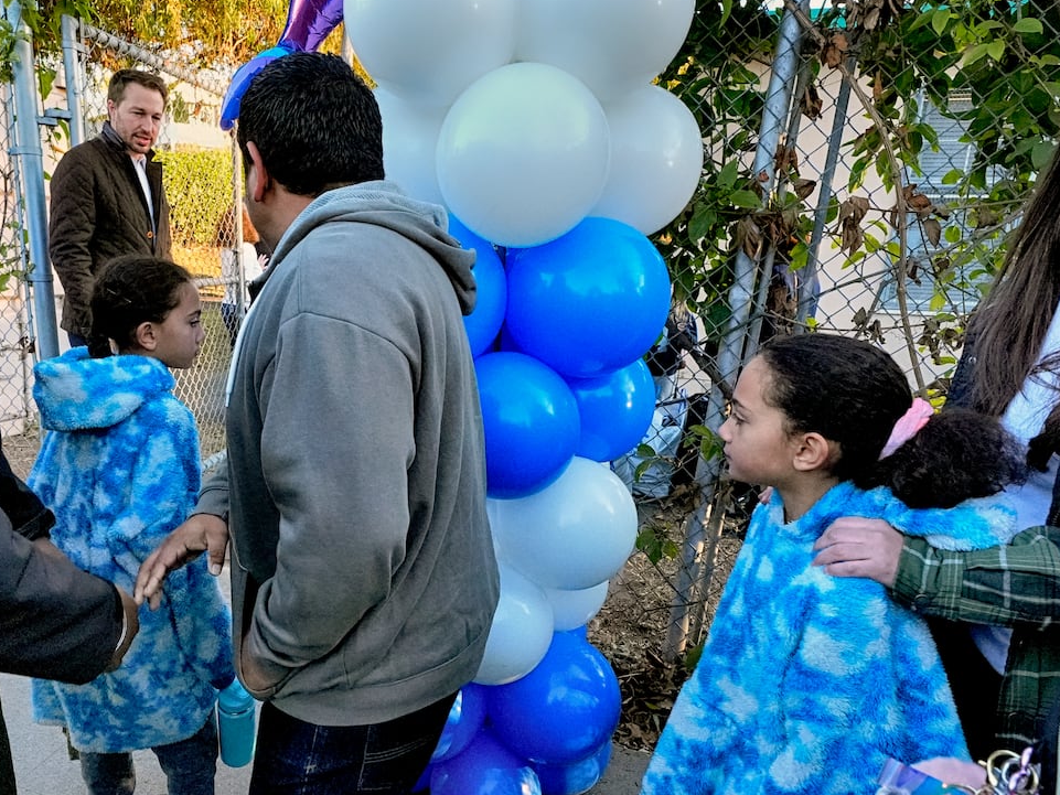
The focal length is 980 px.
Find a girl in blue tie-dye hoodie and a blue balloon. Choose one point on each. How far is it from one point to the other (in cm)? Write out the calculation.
Girl in blue tie-dye hoodie: pixel (109, 538), depth ≈ 146.1 cm
Blue balloon: pixel (588, 298), depth ≈ 146.3 cm
Gap in the image plane ≈ 79.7 cm
Depth gap = 146.3 - 146.1 = 0.2 cm
Total distance = √(gap in the image plane² + depth gap²) = √(79.7² + 0.2²) = 79.7 cm
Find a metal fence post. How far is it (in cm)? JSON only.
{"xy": [741, 303], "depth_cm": 188.0}
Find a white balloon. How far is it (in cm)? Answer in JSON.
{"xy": [430, 3], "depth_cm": 132.9}
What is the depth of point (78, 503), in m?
1.488
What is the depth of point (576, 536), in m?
1.566
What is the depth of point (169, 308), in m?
1.539
